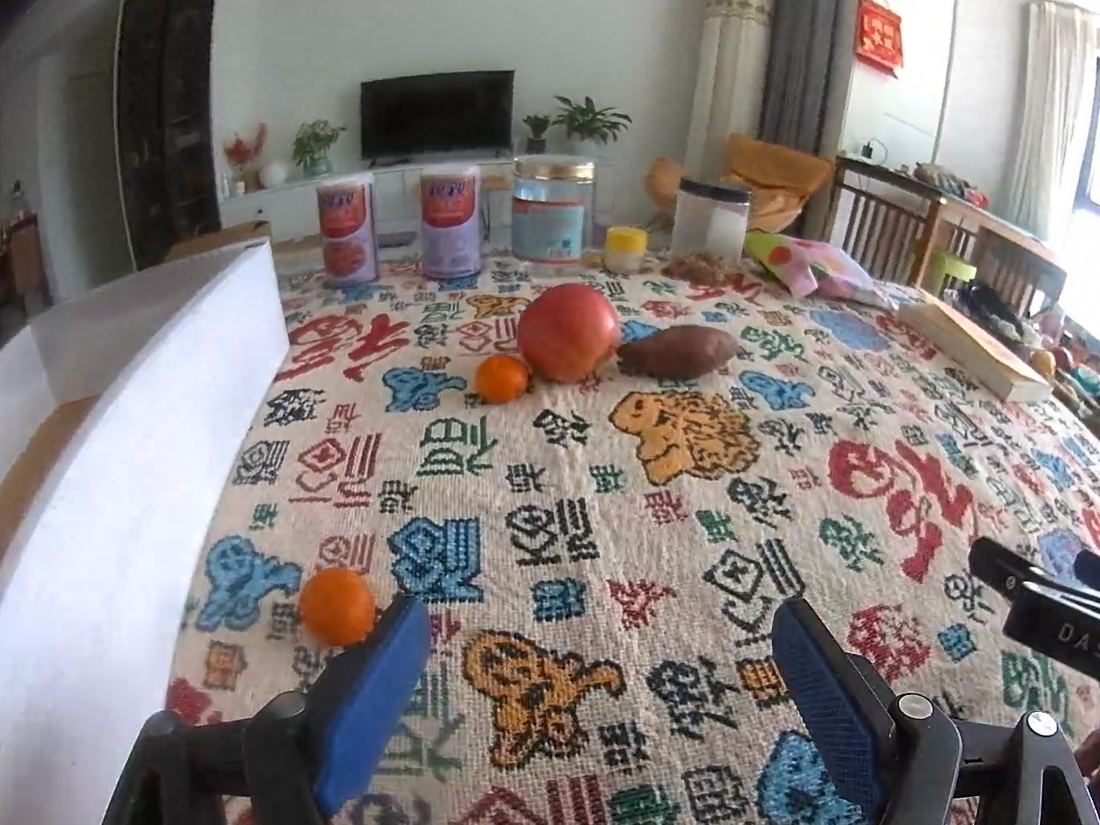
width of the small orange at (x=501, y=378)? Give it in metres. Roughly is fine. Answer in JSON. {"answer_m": 0.04}
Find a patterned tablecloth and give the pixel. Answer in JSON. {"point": [685, 501]}
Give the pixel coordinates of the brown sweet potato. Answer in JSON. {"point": [679, 351]}
